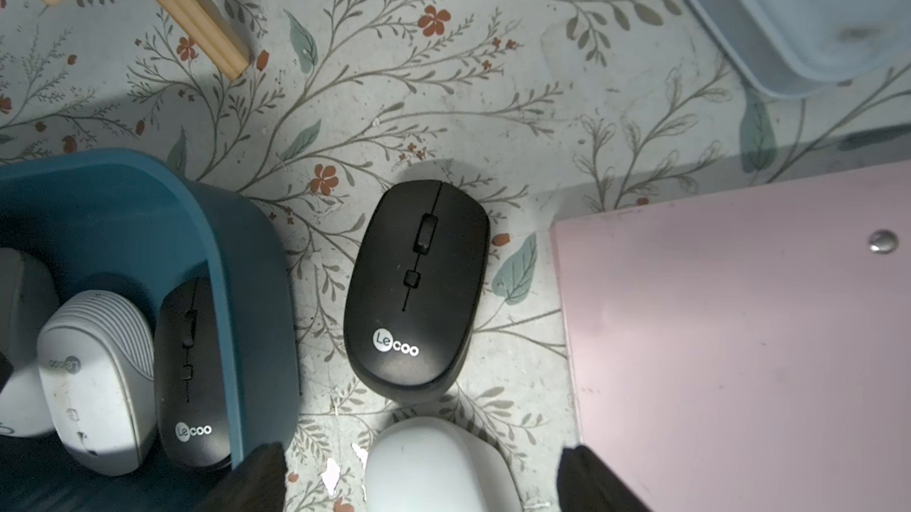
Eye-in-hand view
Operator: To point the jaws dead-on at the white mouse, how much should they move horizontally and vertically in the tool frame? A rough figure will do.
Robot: Move the gripper 1 cm right and 8 cm down.
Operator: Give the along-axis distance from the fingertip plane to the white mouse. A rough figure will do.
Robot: 4 cm ahead.
